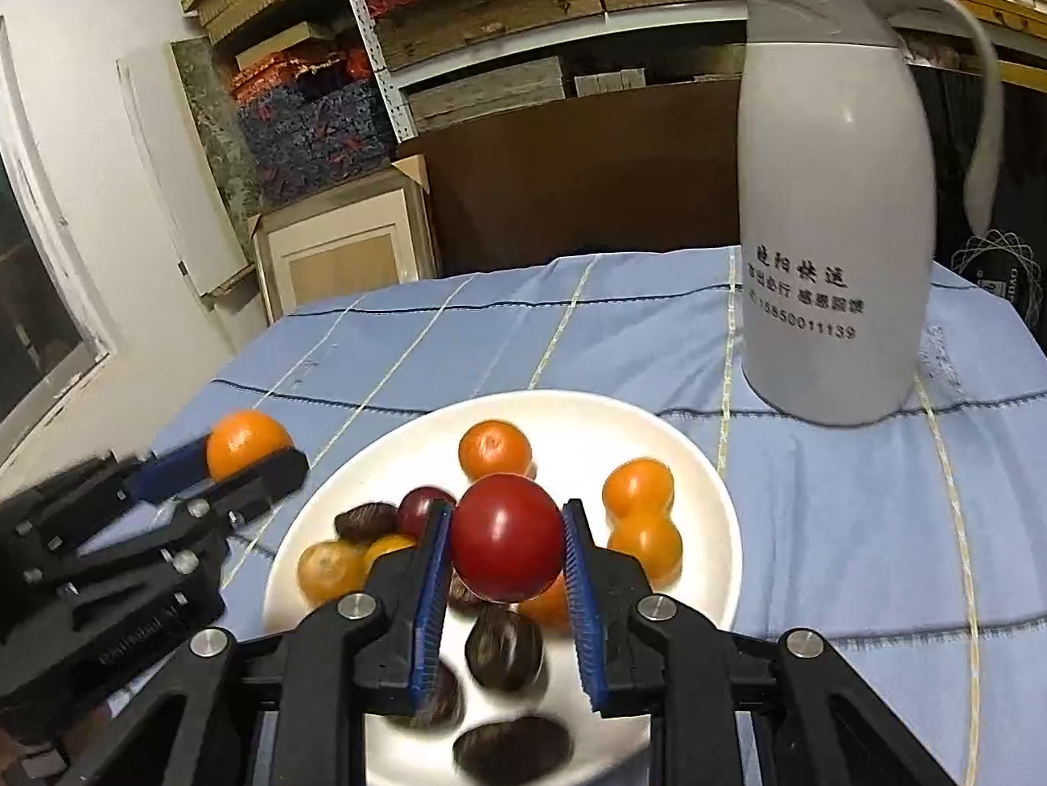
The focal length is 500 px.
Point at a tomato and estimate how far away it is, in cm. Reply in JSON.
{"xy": [507, 528], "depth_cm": 10.7}
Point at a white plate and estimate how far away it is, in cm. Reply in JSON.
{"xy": [579, 434], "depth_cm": 31.4}
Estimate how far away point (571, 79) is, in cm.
95.6
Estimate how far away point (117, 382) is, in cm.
104.8
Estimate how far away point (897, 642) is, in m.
0.157
